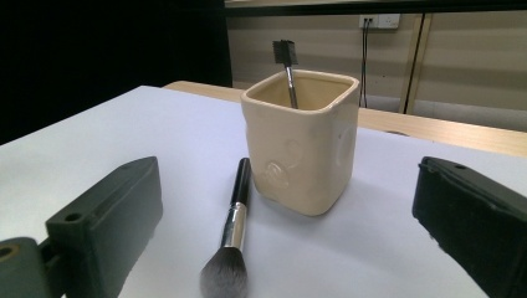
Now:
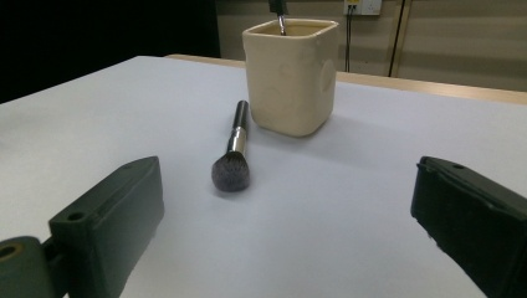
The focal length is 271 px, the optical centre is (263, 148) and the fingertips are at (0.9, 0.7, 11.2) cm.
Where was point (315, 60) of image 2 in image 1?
[330, 135]
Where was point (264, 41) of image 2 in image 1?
[267, 112]
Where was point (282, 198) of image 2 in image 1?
out of view
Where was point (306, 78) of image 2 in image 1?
[319, 157]
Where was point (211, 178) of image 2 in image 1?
[199, 290]
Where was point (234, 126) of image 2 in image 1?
[232, 199]
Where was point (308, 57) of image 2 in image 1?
[322, 134]
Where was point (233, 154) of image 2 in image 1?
[227, 254]
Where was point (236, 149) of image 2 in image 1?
[232, 243]
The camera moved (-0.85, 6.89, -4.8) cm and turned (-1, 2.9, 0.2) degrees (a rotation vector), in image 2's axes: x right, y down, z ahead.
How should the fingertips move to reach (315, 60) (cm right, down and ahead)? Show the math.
Same point in image 1: (330, 135)
Lens distortion: small
With the camera's turn undone = (330, 135) rotated by (1, -2.9, -0.2) degrees = (316, 130)
Disparity in y = 130 - 60 = 70 px
Pixels from centre = 130 - 148 = -18 px
Depth = (focal length * move down - pixels from centre * move ahead) / disparity = (271 * 6.89 - (-18) * (-4.8)) / 70 = (1867.19 - 86.4) / 70 = 1780.79 / 70 = 25.4 cm
Right of the camera = (x - centre x) * depth / focal length = (315 - 263) * 25.4 / 271 = 4.9 cm
Down from the camera = (y - centre y) * depth / focal length = (60 - 148) * 25.4 / 271 = -8.2 cm
From the fingertips = (right, down, depth) - fingertips = (4.9, -8.2, 25.4) - (0.9, 0.7, 11.2) = (4.0, -8.9, 14.2) cm
Would the fingertips close on that exact spot? no
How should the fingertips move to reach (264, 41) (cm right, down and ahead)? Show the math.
Same point in image 1: (267, 112)
Lens distortion: small
With the camera's turn undone = (267, 112) rotated by (1, -2.9, -0.2) degrees = (253, 107)
Disparity in y = 107 - 41 = 66 px
Pixels from centre = 107 - 148 = -41 px
Depth = (focal length * move down - pixels from centre * move ahead) / disparity = (271 * 6.89 - (-41) * (-4.8)) / 66 = (1867.19 - 196.8) / 66 = 1670.39 / 66 = 25.3 cm
Right of the camera = (x - centre x) * depth / focal length = (264 - 263) * 25.3 / 271 = 0.1 cm
Down from the camera = (y - centre y) * depth / focal length = (41 - 148) * 25.3 / 271 = -10.0 cm
From the fingertips = (right, down, depth) - fingertips = (0.1, -10.0, 25.3) - (0.9, 0.7, 11.2) = (-0.8, -10.7, 14.1) cm
Would the fingertips close on that exact spot? no
